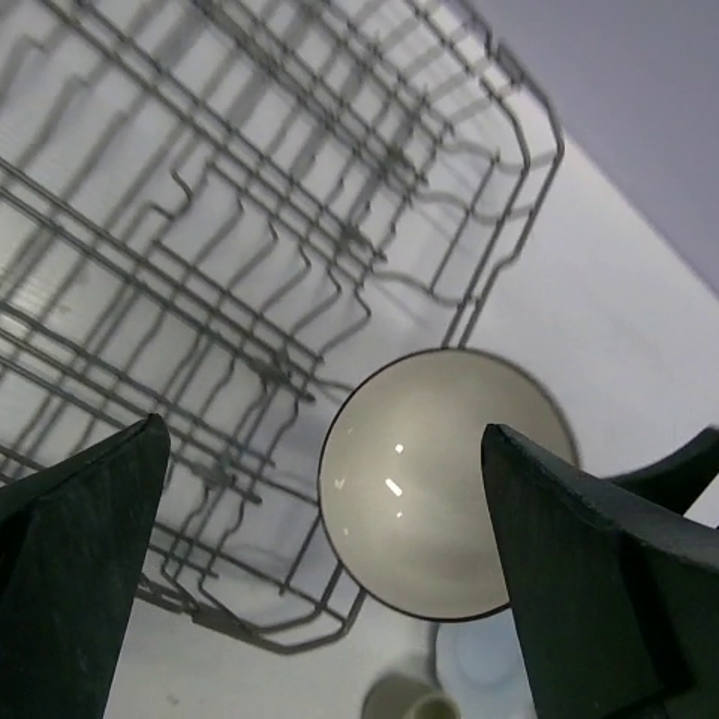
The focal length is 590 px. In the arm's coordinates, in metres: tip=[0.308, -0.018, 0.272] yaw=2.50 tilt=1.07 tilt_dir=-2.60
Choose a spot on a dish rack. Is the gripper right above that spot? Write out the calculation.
Dish rack: at (190, 210)
Spot straight below the gripper: (104, 413)
Error right in the picture ≈ 0.050 m
Error up in the picture ≈ 0.139 m
Picture right, in the arm's axes = (cos(yaw), sin(yaw)) = (cos(2.50), sin(2.50)) = (-0.801, 0.598)
Picture up, in the arm's axes = (-sin(yaw), cos(yaw)) = (-0.598, -0.801)
Move = error right * picture right + error up * picture up = 0.050 * (-0.801, 0.598) + 0.139 * (-0.598, -0.801) = (-0.123, -0.081) m
Target = tip + move = (0.308, -0.018) + (-0.123, -0.081) = (0.185, -0.099) m
Distance to move = sqrt((-0.123)^2 + (-0.081)^2) = 0.147 m
Lined up (within 0.02 m)? 0.147 >= 0.02, so no
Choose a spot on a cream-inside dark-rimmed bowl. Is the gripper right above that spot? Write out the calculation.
Cream-inside dark-rimmed bowl: at (406, 525)
Spot straight below the gripper: (104, 413)
Error right in the picture ≈ 0.100 m
Error up in the picture ≈ -0.048 m
Picture right, in the arm's axes = (cos(yaw), sin(yaw)) = (cos(2.50), sin(2.50)) = (-0.801, 0.598)
Picture up, in the arm's axes = (-sin(yaw), cos(yaw)) = (-0.598, -0.801)
Move = error right * picture right + error up * picture up = 0.100 * (-0.801, 0.598) + (-0.048) * (-0.598, -0.801) = (-0.051, 0.098) m
Target = tip + move = (0.308, -0.018) + (-0.051, 0.098) = (0.257, 0.080) m
Distance to move = sqrt((-0.051)^2 + 0.098^2) = 0.110 m
Lined up (within 0.02 m)? 0.110 >= 0.02, so no
